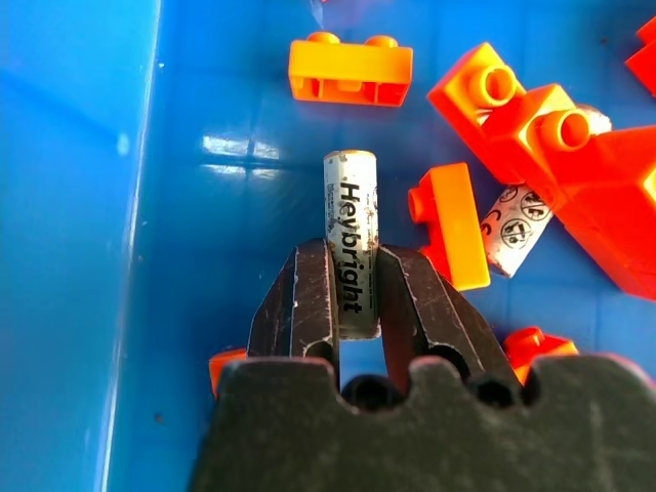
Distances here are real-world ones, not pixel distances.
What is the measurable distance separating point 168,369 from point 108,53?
8.1 cm

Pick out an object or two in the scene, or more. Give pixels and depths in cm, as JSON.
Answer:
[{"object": "battery", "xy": [350, 220], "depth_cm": 10.6}]

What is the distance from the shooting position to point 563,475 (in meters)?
0.04

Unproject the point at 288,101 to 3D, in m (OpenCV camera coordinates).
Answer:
(-0.010, -0.040, 0.113)

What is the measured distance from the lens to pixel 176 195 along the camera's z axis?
0.11 metres

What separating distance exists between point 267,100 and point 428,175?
5.0cm

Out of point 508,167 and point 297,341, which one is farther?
point 508,167

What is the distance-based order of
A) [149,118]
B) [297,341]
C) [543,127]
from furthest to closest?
[149,118] > [543,127] > [297,341]

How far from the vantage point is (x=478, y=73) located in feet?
0.30

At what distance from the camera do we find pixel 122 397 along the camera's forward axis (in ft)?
0.34

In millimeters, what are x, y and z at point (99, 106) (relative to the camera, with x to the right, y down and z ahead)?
(-52, -32, 93)

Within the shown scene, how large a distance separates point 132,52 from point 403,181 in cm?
8.0

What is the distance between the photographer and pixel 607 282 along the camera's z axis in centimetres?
11.7

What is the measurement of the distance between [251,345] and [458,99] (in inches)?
2.82

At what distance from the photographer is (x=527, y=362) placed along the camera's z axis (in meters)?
0.10

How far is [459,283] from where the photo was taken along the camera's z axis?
0.311 feet

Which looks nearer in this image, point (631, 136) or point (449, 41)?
point (631, 136)

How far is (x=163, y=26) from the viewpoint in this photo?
0.12 m
